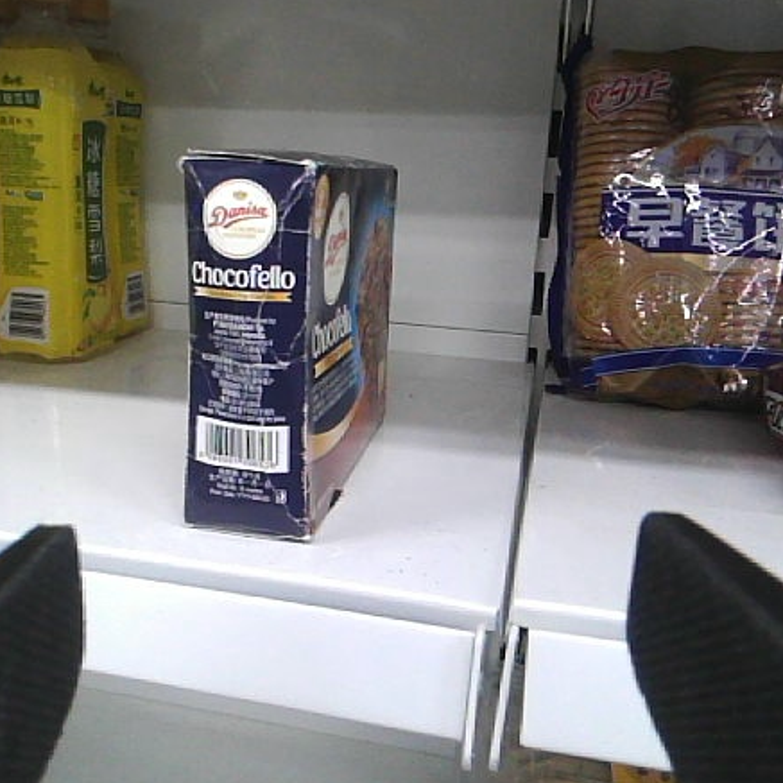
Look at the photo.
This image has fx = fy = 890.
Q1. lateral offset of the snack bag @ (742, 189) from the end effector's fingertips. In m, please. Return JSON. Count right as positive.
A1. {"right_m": 0.197}

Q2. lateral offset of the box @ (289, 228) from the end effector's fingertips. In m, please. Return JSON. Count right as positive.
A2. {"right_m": -0.017}

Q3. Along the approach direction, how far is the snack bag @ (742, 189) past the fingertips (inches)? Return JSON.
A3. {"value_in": 13.4}

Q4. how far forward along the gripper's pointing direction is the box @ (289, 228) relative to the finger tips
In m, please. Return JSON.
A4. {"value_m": 0.158}

